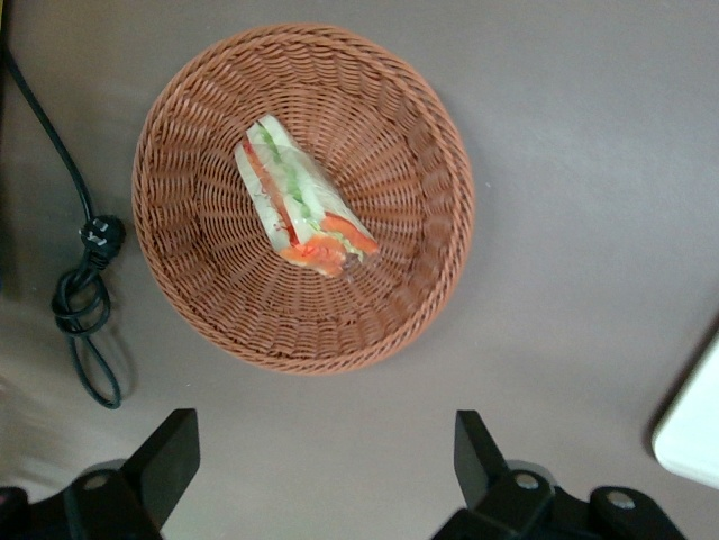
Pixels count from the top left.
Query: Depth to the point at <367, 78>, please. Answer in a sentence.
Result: I'd estimate 34.1 cm.
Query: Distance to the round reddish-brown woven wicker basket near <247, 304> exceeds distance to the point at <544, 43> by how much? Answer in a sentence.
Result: That's about 8.3 cm.
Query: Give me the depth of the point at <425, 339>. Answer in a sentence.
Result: I'd say 43.9 cm.
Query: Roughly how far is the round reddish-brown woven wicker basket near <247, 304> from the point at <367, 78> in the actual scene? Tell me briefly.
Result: Roughly 24.0 cm in a straight line.
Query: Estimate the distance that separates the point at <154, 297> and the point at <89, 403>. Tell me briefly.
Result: roughly 17.1 cm
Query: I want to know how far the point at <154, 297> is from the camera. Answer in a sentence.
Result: The camera is 46.2 cm from the point at <154, 297>.
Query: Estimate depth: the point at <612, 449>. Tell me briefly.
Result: Roughly 45.1 cm from the viewpoint.
